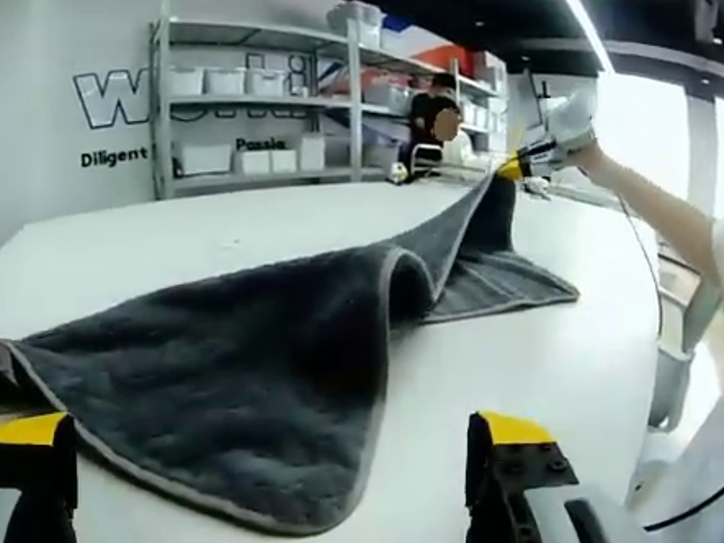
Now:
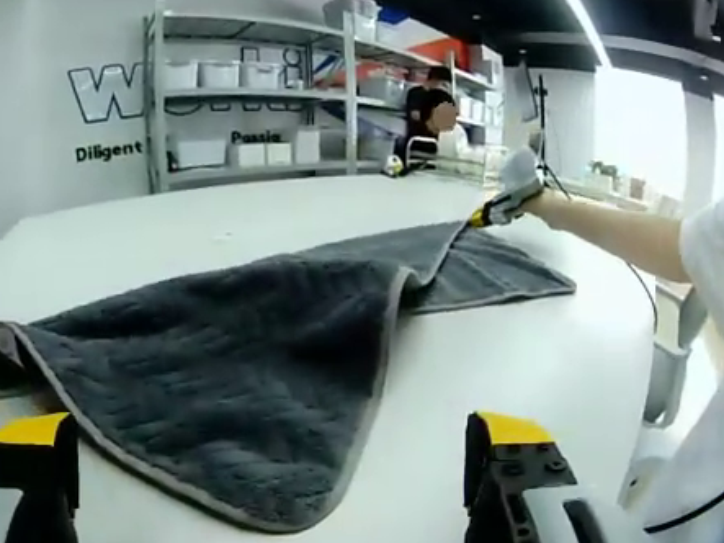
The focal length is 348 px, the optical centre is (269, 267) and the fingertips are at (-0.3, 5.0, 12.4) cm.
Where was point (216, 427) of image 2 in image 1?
[229, 437]
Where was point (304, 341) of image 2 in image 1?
[307, 346]
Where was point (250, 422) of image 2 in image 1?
[263, 430]
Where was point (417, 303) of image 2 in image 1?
[424, 313]
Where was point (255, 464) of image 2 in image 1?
[275, 470]
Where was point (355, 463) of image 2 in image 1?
[369, 464]
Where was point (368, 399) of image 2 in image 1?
[374, 400]
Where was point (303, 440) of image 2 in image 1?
[317, 444]
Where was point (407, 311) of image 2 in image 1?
[415, 321]
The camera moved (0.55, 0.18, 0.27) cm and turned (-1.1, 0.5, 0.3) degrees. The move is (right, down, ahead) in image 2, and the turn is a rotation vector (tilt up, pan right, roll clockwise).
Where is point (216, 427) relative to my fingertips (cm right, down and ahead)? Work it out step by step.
Match in image 1: (229, 437)
Lens distortion: too large to triangulate
Depth by eye ≈ 18.1 cm
Right of the camera ≈ -3.0 cm
Down from the camera ≈ 9.1 cm
From the fingertips = (right, down, depth) - fingertips = (-3.0, 9.1, 18.1) - (-0.3, 5.0, 12.4) = (-2.7, 4.1, 5.7) cm
Would closing now pinch that exact spot? no
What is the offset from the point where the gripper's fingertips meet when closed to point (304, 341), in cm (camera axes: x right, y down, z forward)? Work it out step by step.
Match in image 1: (307, 346)
Lens distortion: small
Without the rotation = (307, 346) rotated by (1.1, -0.5, -0.3) degrees = (304, 339)
Disparity in y = 339 - 341 = -2 px, too small to triangulate
Depth by eye ≈ 23.2 cm
Right of the camera = (x - centre x) · depth / focal length = (304 - 269) · 23.2 / 348 = 2.3 cm
Down from the camera = (y - centre y) · depth / focal length = (341 - 267) · 23.2 / 348 = 4.9 cm
From the fingertips = (right, down, depth) - fingertips = (2.3, 4.9, 23.2) - (-0.3, 5.0, 12.4) = (2.6, -0.1, 10.8) cm
Would closing now pinch that exact spot? no
